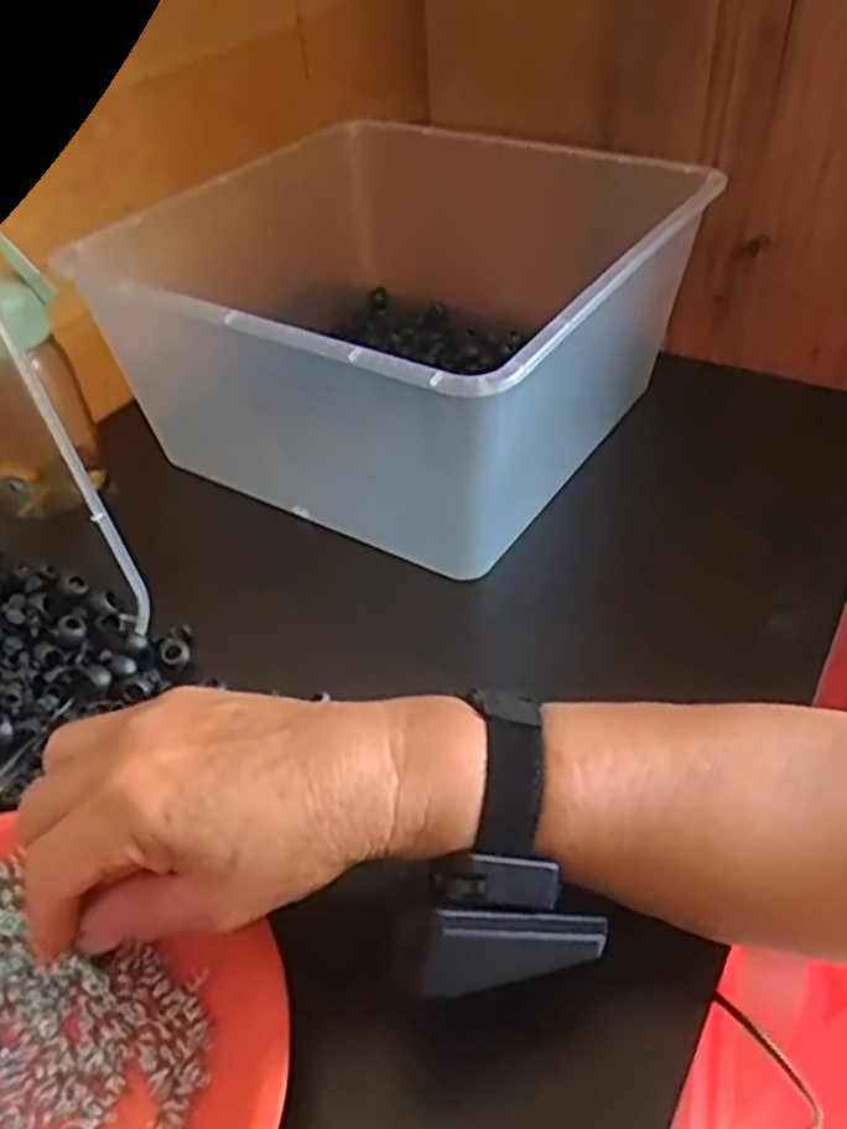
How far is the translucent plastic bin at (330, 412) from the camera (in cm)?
55.9
